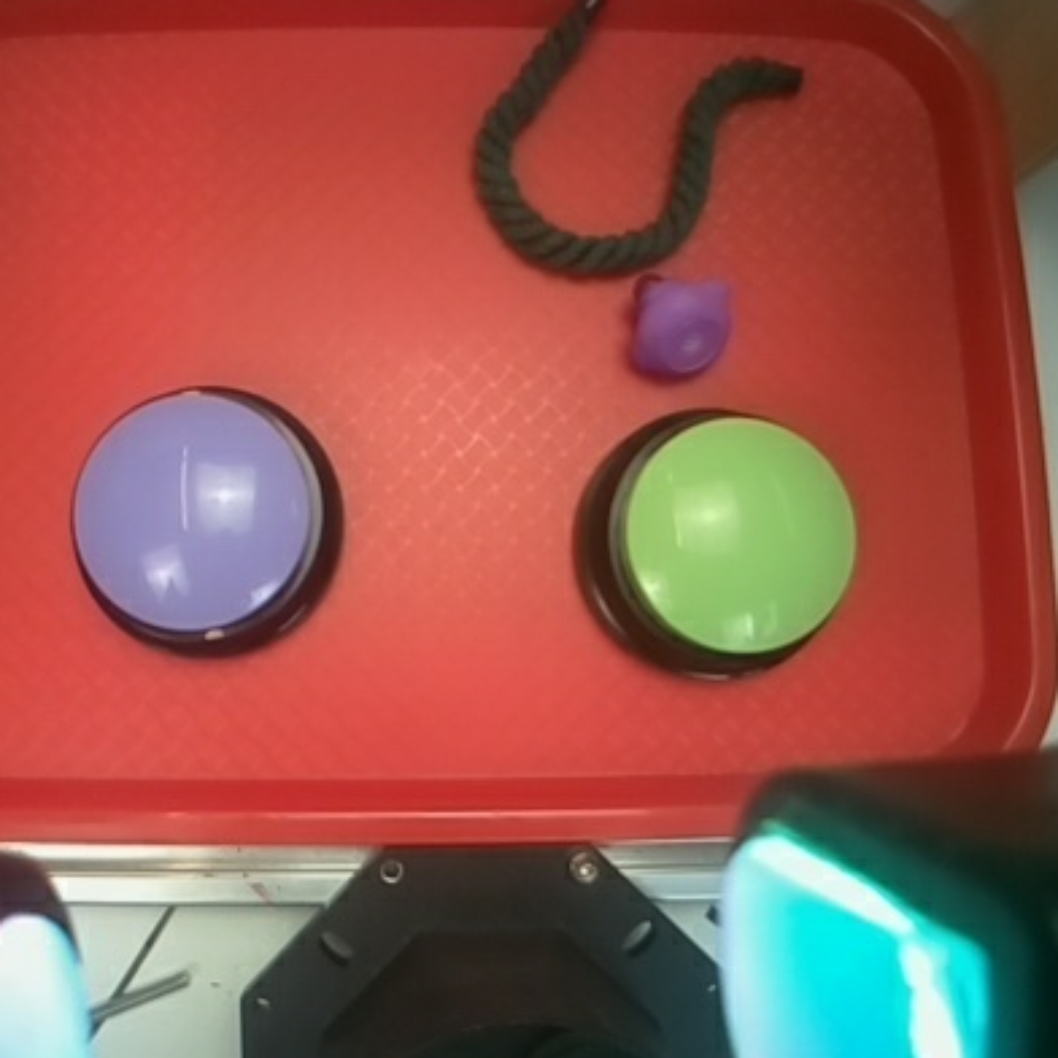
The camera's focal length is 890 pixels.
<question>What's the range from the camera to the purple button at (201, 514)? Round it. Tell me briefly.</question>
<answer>Roughly 27 cm.</answer>
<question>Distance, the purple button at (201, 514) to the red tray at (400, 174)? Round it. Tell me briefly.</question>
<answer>I get 14 cm.</answer>
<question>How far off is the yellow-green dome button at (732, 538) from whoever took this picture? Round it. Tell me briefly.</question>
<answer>26 cm or so.</answer>
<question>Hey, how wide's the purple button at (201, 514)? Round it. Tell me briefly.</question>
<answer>Somewhere near 8 cm.</answer>
